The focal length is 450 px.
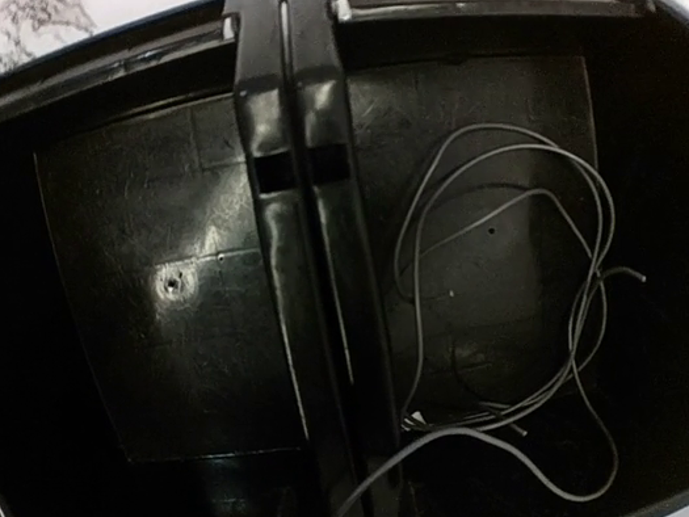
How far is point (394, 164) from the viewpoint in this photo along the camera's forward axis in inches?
6.10

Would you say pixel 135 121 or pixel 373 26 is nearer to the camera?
pixel 373 26

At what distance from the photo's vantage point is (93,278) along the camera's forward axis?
6.29 inches

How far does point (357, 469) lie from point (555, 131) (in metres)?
0.136

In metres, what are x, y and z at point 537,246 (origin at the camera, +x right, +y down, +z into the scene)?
(0.074, -0.005, 0.163)

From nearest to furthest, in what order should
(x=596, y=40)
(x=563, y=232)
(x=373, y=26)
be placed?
(x=373, y=26), (x=596, y=40), (x=563, y=232)

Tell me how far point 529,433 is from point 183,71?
0.571 feet

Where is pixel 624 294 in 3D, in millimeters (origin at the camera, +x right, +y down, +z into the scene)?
(108, 13, 152)

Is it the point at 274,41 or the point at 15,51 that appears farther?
the point at 15,51

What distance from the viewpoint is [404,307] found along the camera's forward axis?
166 millimetres

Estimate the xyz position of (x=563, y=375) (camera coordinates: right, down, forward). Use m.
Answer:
(0.089, 0.047, 0.166)

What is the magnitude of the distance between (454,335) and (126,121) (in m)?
0.147

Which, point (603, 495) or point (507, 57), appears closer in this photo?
point (603, 495)

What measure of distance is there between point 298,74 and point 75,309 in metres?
0.142

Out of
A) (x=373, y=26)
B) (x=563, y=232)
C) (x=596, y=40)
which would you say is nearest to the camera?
(x=373, y=26)

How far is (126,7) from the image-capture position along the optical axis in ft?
0.458

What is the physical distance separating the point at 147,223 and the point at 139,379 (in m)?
0.065

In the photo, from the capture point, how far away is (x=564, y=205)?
16.0 centimetres

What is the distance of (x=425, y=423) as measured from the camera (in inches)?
6.94

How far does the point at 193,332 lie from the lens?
0.545ft

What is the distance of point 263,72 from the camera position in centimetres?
7.8

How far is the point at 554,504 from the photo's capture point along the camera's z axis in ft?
0.392
